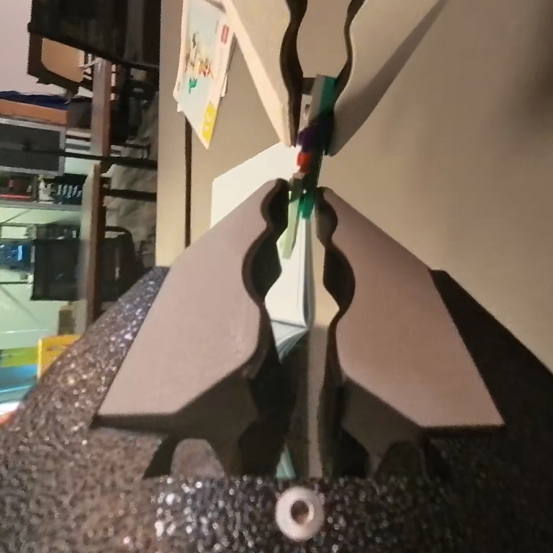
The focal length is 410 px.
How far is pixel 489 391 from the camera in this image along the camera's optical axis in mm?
69

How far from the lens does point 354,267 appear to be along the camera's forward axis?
0.095 metres

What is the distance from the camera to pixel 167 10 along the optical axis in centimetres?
58.6

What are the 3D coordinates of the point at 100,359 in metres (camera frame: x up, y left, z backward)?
(-0.014, 0.031, -0.077)

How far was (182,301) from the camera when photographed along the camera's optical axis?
0.088 m

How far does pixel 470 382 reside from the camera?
0.071 meters

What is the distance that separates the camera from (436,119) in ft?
0.536

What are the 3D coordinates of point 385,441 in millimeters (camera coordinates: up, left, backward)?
(-27, -19, -71)

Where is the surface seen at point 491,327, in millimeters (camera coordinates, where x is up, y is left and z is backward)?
(-9, -43, -80)

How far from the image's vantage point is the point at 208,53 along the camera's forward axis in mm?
405

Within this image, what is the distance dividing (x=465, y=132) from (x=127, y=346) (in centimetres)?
14.4

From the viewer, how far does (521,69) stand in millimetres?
131

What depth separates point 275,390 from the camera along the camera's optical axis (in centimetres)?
26.8
